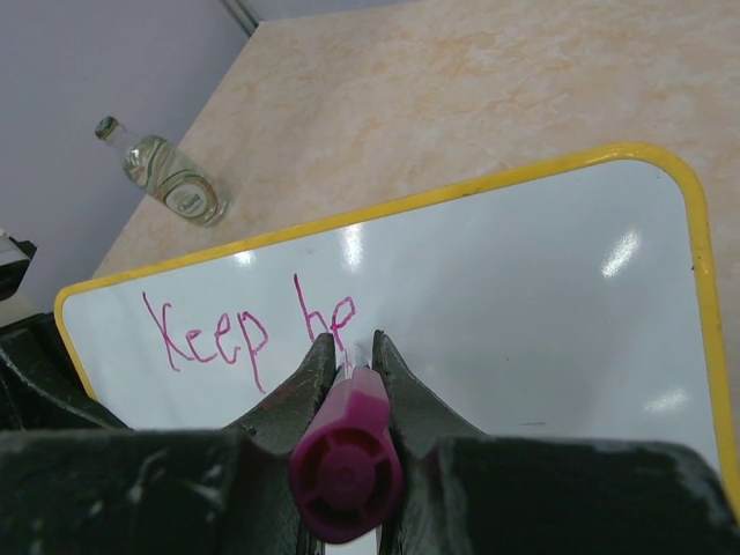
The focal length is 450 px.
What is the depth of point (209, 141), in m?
0.695
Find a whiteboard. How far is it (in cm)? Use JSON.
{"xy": [540, 291], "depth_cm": 17.5}
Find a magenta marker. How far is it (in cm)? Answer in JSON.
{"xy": [345, 473], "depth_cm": 6.5}
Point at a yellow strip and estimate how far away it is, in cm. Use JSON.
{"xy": [672, 164], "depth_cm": 14.7}
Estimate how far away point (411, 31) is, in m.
0.583
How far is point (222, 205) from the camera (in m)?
0.584
